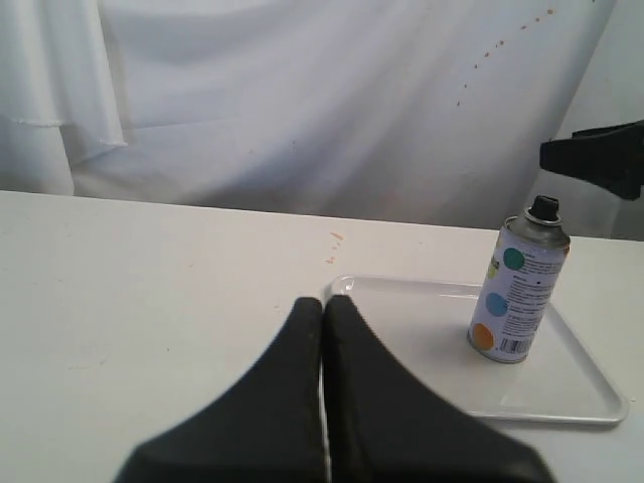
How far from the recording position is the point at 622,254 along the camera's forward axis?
2.478 feet

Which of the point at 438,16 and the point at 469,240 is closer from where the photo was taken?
the point at 469,240

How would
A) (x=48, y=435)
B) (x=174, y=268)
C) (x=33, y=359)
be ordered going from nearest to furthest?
1. (x=48, y=435)
2. (x=33, y=359)
3. (x=174, y=268)

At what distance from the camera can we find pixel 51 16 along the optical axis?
2.432 ft

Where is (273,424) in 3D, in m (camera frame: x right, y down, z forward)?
(-0.006, 0.026, 0.064)

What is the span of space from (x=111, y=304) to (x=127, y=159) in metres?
0.447

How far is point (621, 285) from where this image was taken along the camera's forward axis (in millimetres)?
671

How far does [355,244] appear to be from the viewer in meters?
0.694

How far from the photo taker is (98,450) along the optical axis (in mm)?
370

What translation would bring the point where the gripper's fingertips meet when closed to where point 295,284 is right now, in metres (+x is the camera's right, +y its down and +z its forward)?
(-0.031, 0.046, 0.470)

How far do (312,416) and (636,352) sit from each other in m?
0.601

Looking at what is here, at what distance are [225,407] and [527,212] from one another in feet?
1.503

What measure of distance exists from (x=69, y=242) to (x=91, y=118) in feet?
0.998

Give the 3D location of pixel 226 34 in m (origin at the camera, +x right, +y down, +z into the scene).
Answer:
(-0.150, -0.298, 0.804)

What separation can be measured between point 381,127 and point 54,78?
54.0 centimetres

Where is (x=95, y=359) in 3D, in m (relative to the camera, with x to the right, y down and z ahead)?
(-0.202, 0.126, 0.449)

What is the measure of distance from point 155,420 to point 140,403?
0.023 metres

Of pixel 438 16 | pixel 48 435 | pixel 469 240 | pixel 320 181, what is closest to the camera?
pixel 48 435

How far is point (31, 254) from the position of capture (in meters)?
0.584

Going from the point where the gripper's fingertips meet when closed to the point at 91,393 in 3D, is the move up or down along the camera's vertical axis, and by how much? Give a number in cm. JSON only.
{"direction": "down", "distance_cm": 11.3}

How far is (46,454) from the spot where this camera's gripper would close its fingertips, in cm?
34.4

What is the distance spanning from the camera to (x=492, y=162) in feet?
3.100

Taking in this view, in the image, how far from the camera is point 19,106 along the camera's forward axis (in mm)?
768

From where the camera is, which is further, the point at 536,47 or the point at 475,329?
the point at 536,47

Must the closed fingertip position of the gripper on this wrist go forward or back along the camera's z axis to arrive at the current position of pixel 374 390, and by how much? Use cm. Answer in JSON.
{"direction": "back", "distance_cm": 4.4}

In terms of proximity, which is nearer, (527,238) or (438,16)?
(527,238)

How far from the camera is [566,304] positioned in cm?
61.7
